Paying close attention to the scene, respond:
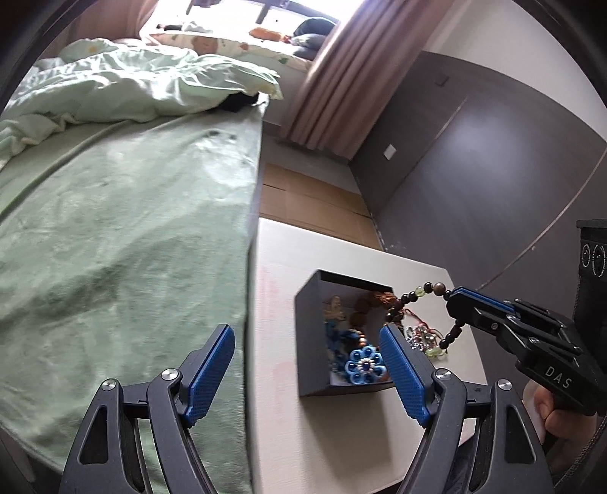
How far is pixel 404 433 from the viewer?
209 millimetres

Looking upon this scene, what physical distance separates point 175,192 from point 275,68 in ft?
4.77

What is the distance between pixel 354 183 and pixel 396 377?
165.5 centimetres

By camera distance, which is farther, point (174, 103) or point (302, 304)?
point (174, 103)

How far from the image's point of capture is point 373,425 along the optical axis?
20.5 cm

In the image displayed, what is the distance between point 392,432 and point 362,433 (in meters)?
0.04

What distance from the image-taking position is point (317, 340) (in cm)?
19.4

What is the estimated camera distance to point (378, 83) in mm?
1151

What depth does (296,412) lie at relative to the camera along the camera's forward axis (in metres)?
0.19

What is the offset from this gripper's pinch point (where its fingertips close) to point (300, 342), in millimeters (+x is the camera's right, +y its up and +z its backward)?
(-5, -43, -94)

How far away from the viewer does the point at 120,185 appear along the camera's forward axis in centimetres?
24.1

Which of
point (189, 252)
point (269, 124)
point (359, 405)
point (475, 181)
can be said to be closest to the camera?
point (359, 405)

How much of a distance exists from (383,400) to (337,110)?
63.43 inches

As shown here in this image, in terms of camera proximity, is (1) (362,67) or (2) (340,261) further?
(1) (362,67)

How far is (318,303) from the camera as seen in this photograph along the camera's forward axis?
0.21 meters

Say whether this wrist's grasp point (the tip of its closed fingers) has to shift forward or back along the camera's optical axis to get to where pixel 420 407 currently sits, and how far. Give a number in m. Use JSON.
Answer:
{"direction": "back", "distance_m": 0.067}

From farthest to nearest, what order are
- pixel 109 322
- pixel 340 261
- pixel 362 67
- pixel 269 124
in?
pixel 269 124 > pixel 362 67 > pixel 340 261 > pixel 109 322

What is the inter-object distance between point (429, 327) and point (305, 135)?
4.918 feet

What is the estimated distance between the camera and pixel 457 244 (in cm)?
79.0

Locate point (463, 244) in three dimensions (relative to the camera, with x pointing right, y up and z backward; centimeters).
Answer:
(61.7, 7.9, -76.2)

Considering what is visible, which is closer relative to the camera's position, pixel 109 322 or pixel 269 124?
pixel 109 322

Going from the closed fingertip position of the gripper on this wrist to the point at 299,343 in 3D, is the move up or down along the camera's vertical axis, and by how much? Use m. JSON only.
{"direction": "down", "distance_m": 0.045}

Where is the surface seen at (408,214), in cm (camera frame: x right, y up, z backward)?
(51.9, 25.3, -107.8)

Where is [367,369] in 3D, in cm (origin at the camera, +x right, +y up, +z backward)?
(5.7, -9.7, -19.4)

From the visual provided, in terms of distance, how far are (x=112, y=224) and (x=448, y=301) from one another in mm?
346

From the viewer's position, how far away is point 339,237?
44.10 inches

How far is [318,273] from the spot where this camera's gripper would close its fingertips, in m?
0.10
